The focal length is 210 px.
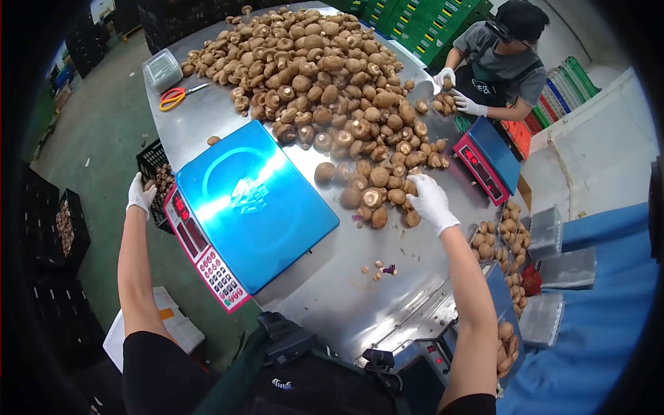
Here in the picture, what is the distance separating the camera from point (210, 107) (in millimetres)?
508

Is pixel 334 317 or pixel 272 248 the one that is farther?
pixel 334 317

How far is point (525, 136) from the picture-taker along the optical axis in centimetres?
120.0

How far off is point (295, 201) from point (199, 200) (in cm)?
19.3

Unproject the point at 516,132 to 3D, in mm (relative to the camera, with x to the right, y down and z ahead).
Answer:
(1360, -597, 1159)

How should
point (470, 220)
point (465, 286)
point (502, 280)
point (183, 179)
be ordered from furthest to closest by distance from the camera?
point (470, 220) > point (502, 280) > point (183, 179) > point (465, 286)

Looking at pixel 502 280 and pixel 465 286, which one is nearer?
pixel 465 286

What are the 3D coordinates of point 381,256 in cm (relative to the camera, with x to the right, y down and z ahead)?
(10.1, 12.2, 52.5)

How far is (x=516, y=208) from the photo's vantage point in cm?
67.4

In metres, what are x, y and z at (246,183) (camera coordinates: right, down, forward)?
(-0.181, -0.048, 0.372)

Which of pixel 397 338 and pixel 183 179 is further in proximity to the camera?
pixel 397 338

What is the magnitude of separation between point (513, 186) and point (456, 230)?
1.675ft

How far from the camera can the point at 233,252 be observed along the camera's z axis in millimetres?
339

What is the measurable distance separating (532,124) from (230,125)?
2.64 metres

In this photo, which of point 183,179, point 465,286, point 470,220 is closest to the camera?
point 465,286

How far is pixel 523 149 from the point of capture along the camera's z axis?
1.17 meters

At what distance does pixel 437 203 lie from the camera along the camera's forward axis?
0.40 metres

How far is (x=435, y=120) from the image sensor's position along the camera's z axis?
74.0cm

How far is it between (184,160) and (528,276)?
1335mm

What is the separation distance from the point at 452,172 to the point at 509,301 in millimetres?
483

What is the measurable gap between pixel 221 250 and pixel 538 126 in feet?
9.42

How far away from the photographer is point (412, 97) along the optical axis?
0.78m

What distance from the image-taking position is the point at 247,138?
39.8cm
